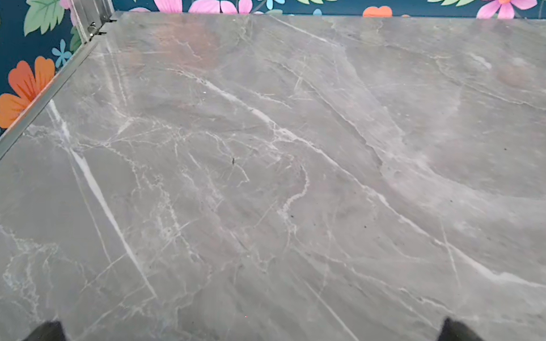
Work out which of the spot at <265, 109> and the spot at <477, 35> is closer to the camera. Answer: The spot at <265, 109>.
is the camera less than 0.2 m away from the spot at <173, 99> Answer: No.
camera to the spot at <304, 139> distance pls
(in meters) Answer: Around 0.278 m.
In the actual world, the spot at <502, 50> is how far from the spot at <477, 35>? (in meters) Answer: Around 0.030 m.
